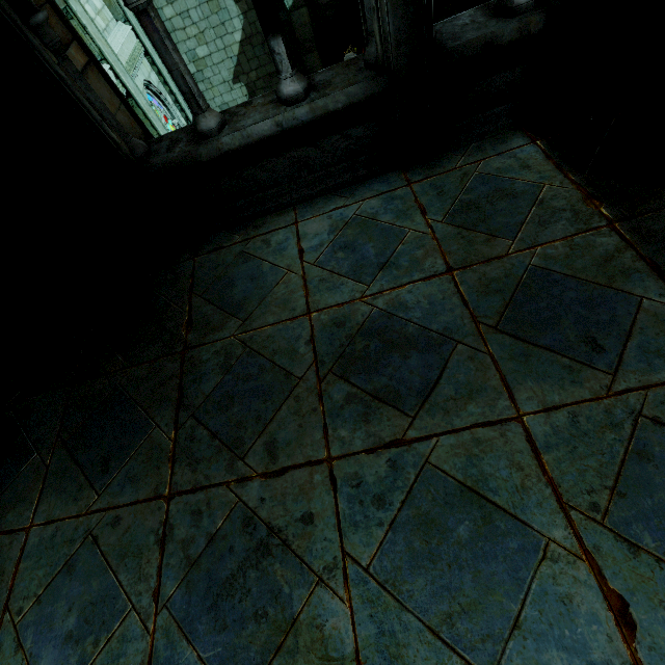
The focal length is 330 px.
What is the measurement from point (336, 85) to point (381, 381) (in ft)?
9.87

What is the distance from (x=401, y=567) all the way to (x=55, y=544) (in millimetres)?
2800

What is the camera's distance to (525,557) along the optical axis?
190cm

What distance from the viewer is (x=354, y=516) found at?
7.35 ft

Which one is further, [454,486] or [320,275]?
[320,275]

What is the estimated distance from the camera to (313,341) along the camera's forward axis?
10.0ft

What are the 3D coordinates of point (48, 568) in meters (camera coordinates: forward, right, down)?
(2.64, -2.26, 1.88)

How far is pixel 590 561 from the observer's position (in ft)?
5.98

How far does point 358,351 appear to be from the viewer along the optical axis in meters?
2.87

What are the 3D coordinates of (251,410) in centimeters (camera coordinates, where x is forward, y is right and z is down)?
(286, -69, 67)

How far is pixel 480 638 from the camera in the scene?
179cm

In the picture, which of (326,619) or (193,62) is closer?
(326,619)

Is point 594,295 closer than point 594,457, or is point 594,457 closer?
point 594,457

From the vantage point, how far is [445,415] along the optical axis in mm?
2412

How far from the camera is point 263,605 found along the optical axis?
6.98 ft

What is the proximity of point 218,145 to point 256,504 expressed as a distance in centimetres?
345

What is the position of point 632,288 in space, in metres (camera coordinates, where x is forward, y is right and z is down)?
(2.51, 2.26, -0.33)

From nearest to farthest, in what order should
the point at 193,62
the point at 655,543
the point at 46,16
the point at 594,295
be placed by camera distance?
1. the point at 655,543
2. the point at 594,295
3. the point at 46,16
4. the point at 193,62

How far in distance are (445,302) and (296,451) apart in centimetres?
175

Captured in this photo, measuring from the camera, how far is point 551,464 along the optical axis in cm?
209

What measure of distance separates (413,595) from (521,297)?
7.38 ft

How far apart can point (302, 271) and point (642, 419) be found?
294 centimetres

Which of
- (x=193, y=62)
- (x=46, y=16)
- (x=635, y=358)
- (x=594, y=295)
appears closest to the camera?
(x=635, y=358)
